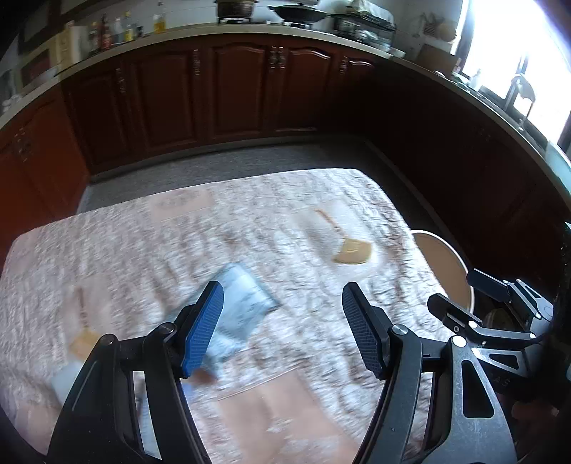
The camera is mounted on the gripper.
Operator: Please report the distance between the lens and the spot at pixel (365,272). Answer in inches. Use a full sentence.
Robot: Seen from the camera, the spot at pixel (365,272) lies at a depth of 10.3 in.
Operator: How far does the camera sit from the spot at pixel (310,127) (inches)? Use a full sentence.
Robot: From the viewpoint of this photo, the spot at pixel (310,127) is 50.7 in away.
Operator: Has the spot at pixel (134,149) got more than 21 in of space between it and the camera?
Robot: Yes
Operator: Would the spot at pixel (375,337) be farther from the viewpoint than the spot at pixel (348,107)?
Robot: No
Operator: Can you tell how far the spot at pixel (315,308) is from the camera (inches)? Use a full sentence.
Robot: The depth of the spot at pixel (315,308) is 9.1 in.
